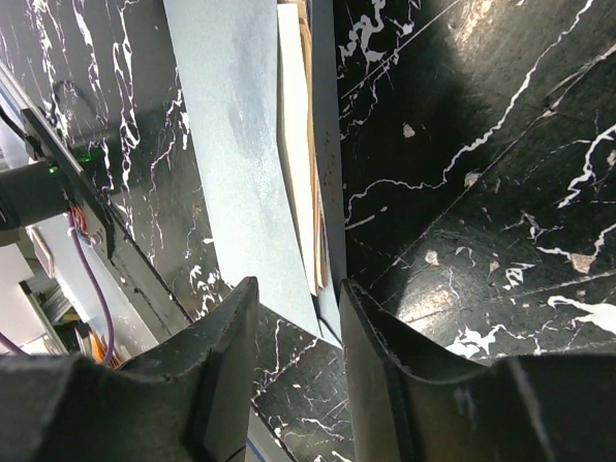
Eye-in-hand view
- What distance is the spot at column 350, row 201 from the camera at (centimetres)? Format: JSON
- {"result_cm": 17.2}
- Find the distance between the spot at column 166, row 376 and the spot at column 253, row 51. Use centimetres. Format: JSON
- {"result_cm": 14.4}
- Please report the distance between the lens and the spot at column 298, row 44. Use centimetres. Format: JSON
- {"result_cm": 15.0}
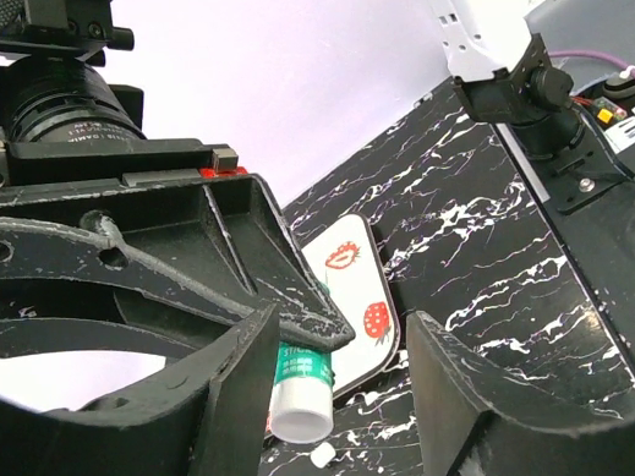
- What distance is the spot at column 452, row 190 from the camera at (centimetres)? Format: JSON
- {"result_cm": 61.0}
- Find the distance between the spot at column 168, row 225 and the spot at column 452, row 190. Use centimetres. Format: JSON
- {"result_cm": 48.9}
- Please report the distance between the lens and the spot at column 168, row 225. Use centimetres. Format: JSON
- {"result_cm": 18.3}
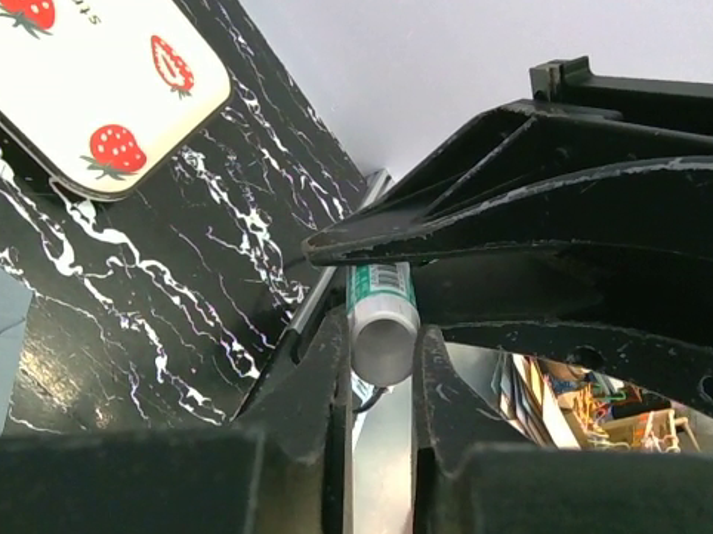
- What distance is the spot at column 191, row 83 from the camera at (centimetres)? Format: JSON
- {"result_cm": 58.8}
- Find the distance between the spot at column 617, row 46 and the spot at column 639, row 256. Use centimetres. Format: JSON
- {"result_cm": 66.0}
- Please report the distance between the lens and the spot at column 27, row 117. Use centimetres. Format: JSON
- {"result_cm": 42.9}
